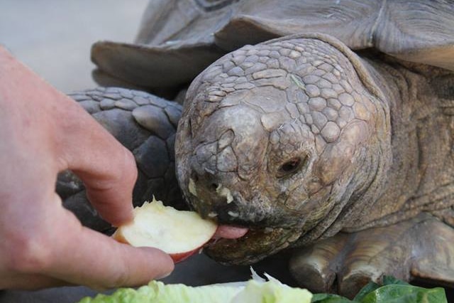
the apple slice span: 63mm
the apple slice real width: 30mm
